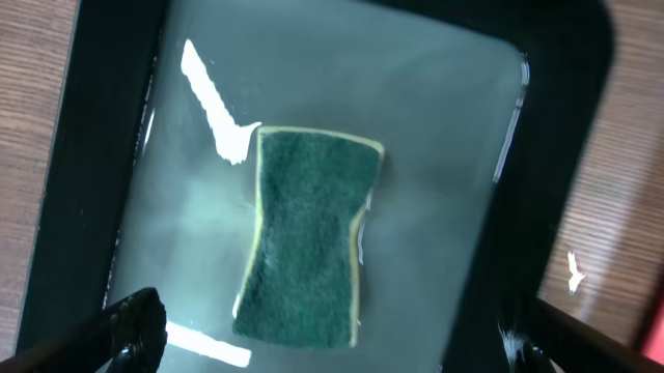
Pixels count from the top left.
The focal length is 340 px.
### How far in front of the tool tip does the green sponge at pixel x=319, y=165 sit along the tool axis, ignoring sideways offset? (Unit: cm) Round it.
Around 5 cm

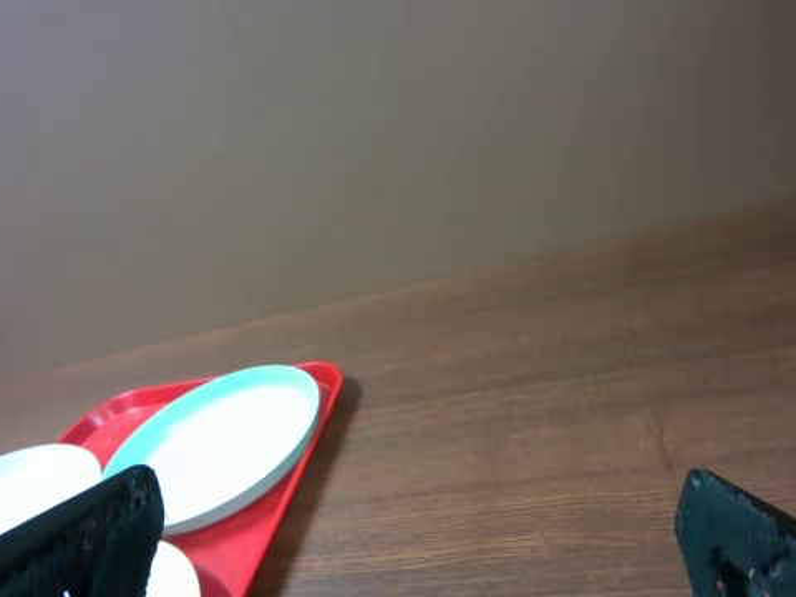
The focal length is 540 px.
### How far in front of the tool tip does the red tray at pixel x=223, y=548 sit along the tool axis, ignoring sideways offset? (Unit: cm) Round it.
Around 18 cm

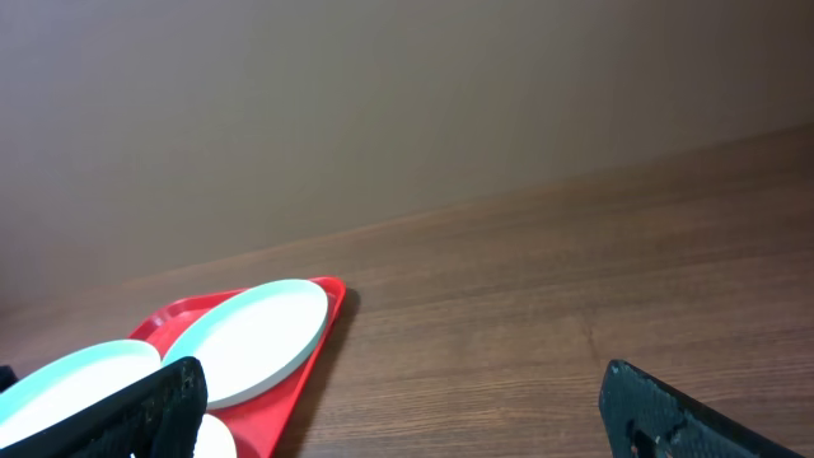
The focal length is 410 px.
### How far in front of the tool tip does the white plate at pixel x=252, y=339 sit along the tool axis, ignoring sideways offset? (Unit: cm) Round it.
Around 29 cm

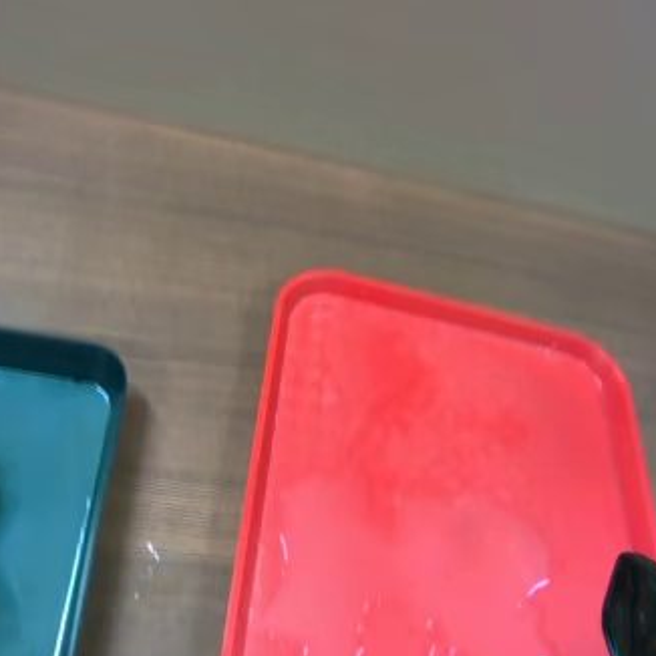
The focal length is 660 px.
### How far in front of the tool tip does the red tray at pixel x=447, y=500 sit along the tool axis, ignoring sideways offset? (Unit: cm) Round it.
Around 29 cm

